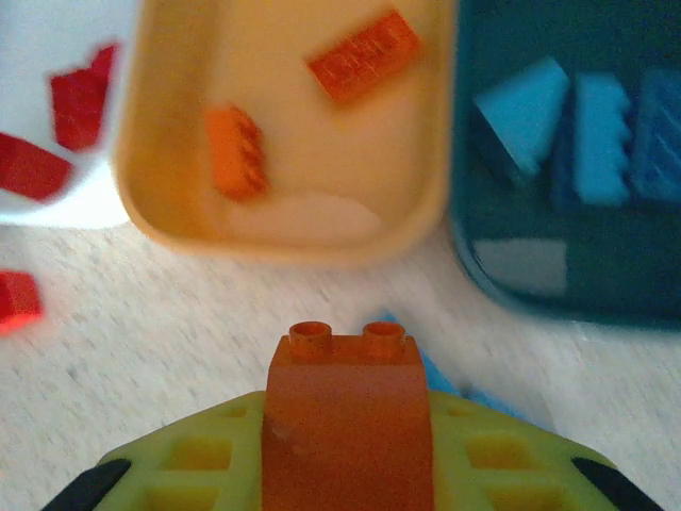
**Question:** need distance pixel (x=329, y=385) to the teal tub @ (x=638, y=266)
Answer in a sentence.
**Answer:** As the crow flies, pixel (x=329, y=385) to the teal tub @ (x=638, y=266) is 22cm.

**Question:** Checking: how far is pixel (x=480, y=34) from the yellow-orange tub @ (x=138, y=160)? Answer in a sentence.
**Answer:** Going straight from pixel (x=480, y=34) to the yellow-orange tub @ (x=138, y=160) covers 21cm.

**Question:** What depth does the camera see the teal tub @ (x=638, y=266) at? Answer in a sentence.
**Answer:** Relative to the camera, the teal tub @ (x=638, y=266) sits at a depth of 23cm.

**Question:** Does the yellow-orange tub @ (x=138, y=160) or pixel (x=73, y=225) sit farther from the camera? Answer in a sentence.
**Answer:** Between the yellow-orange tub @ (x=138, y=160) and pixel (x=73, y=225), the more distant from the lens is pixel (x=73, y=225).

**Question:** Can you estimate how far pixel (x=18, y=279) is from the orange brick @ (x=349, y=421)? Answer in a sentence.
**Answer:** A string stretched from the orange brick @ (x=349, y=421) to pixel (x=18, y=279) would measure 27cm.

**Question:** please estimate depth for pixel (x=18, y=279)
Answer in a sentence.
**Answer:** The photo places pixel (x=18, y=279) at a depth of 26cm.

